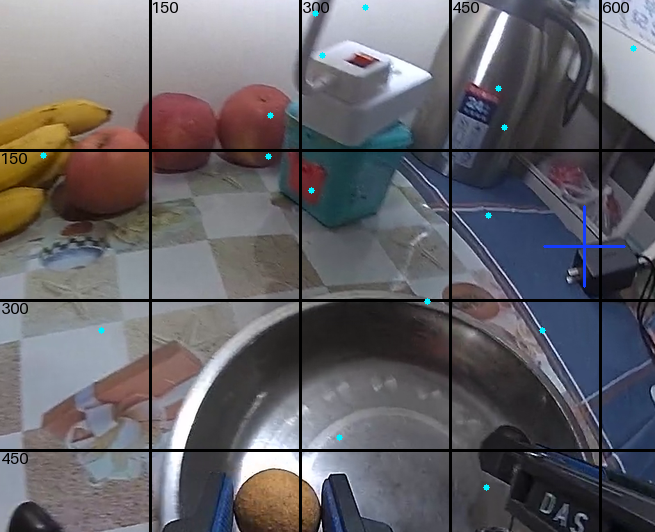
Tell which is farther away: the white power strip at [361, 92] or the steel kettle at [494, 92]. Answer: The steel kettle is further.
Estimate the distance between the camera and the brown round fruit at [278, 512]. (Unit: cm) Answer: It's roughly 9.8 cm from the lens.
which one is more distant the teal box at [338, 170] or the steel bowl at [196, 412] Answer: The teal box is deeper.
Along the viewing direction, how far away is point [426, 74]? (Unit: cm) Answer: Close to 31.6 cm.
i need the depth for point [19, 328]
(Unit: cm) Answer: Somewhere near 21.0 cm.
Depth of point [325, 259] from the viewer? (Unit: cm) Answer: About 31.2 cm.
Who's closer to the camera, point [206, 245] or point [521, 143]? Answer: Point [206, 245] is closer to the camera.
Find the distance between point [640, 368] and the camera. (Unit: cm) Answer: That's 32.8 cm.
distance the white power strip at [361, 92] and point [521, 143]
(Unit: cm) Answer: They're about 44.8 cm apart.
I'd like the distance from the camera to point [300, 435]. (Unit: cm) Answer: Point [300, 435] sits about 20.6 cm away.
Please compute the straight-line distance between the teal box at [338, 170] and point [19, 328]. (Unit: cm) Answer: Just about 24.0 cm.
